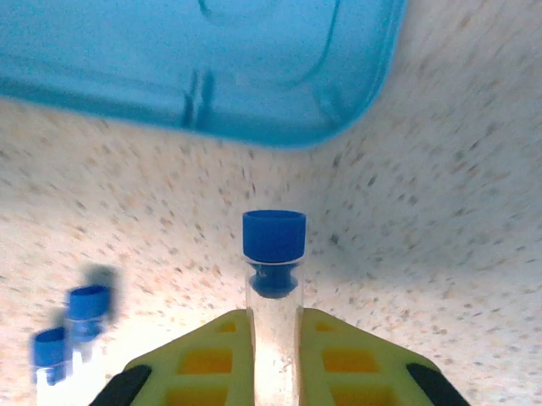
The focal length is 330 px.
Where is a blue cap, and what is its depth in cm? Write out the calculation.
Pixel: (273, 233)
Edges: (243, 236), (305, 236)
Size in the image = 305 - 243 = 62 px
Physical size ≈ 1.5 cm
Depth = focal length · physical size / size in the image = 330 · 1.5 / 62 = 8.0 cm
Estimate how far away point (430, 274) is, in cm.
13.3
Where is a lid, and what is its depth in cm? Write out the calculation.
Pixel: (87, 300)
Edges: (88, 286), (88, 319)
Size in the image = 319 - 286 = 33 px
Physical size ≈ 1.4 cm
Depth = focal length · physical size / size in the image = 330 · 1.4 / 33 = 14.0 cm
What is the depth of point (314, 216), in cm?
13.5
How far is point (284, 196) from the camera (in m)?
0.136
